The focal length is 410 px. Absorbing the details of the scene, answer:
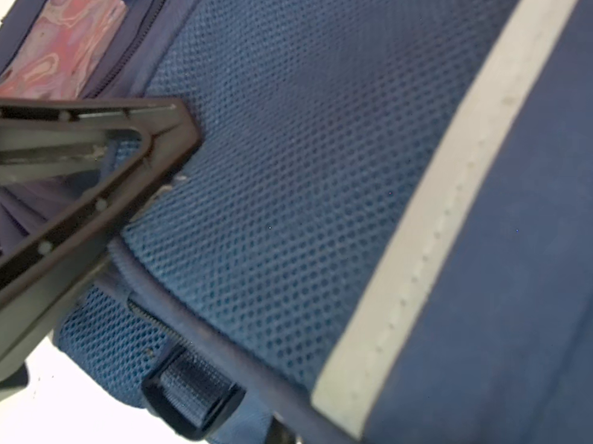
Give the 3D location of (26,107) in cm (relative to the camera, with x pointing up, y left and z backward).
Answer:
(2.8, 7.1, -10.8)

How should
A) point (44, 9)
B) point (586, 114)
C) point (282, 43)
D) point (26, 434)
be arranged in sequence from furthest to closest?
point (26, 434) → point (44, 9) → point (282, 43) → point (586, 114)

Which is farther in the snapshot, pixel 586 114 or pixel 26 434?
pixel 26 434

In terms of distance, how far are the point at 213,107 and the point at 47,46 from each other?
0.608 ft

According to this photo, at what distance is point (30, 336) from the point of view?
0.11 m

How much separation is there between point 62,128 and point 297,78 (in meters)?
0.06

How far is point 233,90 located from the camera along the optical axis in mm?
114

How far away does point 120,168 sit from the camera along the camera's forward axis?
0.11 metres

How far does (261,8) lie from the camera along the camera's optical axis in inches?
4.52

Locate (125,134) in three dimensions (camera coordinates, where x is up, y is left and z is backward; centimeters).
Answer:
(2.4, 4.9, -11.6)

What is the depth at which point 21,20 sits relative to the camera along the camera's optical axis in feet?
0.86

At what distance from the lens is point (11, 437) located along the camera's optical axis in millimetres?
298

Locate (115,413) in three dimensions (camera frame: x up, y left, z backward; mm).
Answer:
(-110, 112, -265)

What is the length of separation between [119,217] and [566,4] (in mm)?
108

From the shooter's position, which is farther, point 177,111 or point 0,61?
point 0,61

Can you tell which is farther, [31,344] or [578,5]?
[31,344]

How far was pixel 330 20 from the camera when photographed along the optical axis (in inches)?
3.92

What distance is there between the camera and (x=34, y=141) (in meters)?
0.11

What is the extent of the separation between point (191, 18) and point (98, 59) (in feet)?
0.35

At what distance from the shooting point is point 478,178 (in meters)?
0.06

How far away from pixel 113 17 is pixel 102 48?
0.02m

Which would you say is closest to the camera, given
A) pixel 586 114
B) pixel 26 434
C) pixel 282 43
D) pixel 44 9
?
pixel 586 114

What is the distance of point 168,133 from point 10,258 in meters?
0.05
